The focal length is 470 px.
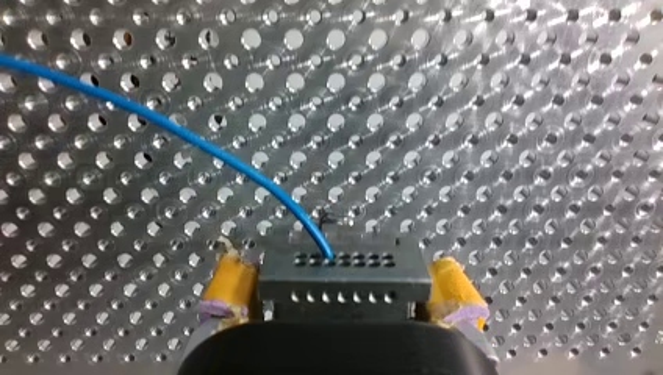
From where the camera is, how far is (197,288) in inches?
10.93

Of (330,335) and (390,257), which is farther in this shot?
(390,257)

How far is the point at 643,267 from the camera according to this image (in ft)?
0.91

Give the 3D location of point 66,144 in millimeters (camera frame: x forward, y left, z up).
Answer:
(243, 137, 29)

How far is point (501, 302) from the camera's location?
0.936ft

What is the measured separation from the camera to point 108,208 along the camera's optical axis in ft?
0.84

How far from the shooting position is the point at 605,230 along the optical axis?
0.876ft

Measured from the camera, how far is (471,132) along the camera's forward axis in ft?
0.80

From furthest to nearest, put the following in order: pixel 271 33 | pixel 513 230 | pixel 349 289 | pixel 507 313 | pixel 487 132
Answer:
pixel 507 313, pixel 513 230, pixel 487 132, pixel 271 33, pixel 349 289

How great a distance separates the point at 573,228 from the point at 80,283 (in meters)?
0.28

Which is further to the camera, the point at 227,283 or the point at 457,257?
the point at 457,257

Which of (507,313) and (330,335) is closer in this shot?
(330,335)

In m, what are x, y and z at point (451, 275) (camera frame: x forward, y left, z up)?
(0.120, -0.030, -0.019)

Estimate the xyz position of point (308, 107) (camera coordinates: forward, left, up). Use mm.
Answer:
(237, 12, 47)

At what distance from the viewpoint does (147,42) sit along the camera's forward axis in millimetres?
224

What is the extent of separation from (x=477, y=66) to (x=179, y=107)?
0.15 metres

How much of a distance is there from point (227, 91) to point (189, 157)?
0.134 ft

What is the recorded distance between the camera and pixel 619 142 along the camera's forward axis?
0.25 meters

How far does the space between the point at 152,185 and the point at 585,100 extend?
0.747 feet

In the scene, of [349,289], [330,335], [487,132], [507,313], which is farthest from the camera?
[507,313]

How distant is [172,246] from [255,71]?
10.9 cm

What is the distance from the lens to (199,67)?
0.751 ft

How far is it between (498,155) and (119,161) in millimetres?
198
